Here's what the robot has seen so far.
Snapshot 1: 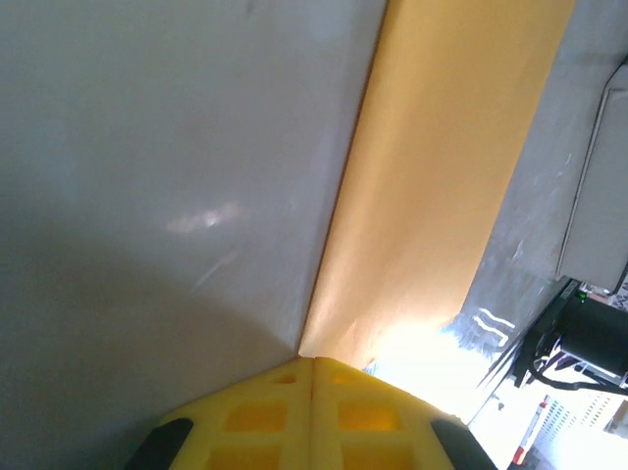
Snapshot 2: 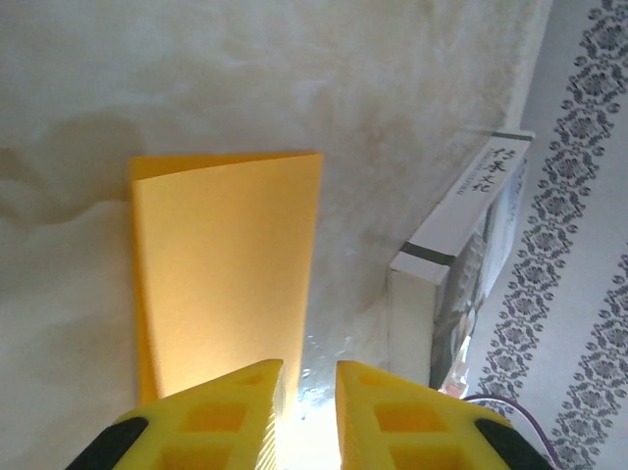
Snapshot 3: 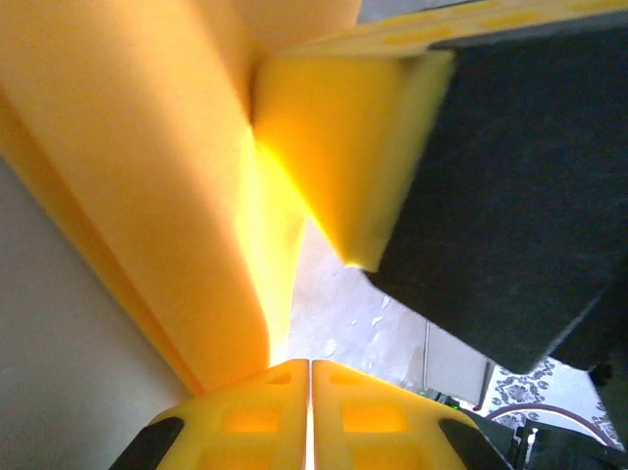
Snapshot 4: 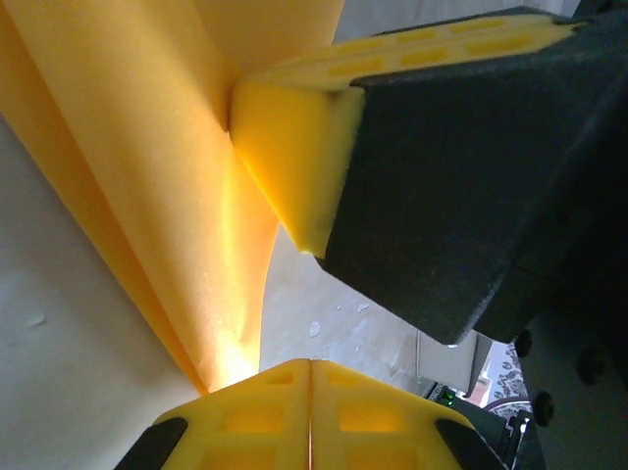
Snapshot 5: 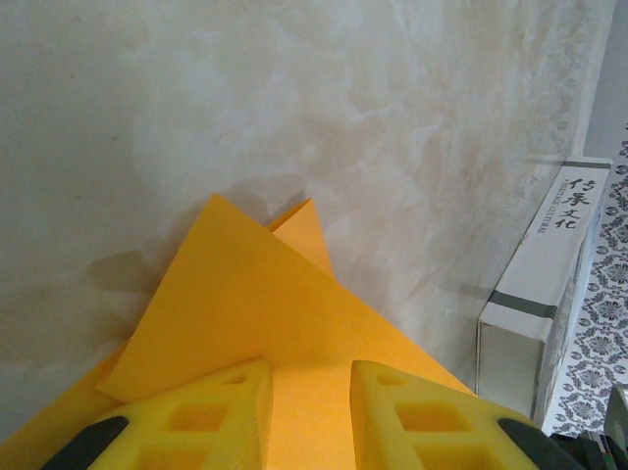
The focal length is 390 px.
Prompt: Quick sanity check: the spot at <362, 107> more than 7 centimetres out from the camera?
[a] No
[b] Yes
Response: b

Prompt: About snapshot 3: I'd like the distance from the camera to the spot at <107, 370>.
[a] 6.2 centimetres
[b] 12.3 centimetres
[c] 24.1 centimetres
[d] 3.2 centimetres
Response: a

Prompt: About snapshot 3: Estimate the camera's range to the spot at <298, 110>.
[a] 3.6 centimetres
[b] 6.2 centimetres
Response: b

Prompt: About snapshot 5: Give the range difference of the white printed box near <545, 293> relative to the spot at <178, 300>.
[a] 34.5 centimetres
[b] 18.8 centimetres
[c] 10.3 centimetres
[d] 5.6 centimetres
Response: b

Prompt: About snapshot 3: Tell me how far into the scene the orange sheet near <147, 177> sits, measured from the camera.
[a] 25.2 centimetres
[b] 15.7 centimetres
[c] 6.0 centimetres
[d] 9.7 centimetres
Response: c

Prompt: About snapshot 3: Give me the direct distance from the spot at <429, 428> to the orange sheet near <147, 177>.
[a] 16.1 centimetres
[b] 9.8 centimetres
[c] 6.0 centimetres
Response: c

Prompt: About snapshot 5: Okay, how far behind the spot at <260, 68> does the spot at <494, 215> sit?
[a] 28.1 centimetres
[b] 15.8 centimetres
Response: b

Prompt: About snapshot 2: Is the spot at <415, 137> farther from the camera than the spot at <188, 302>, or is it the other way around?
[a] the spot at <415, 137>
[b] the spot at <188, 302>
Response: a

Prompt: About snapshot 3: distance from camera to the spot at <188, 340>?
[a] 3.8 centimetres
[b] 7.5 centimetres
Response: b

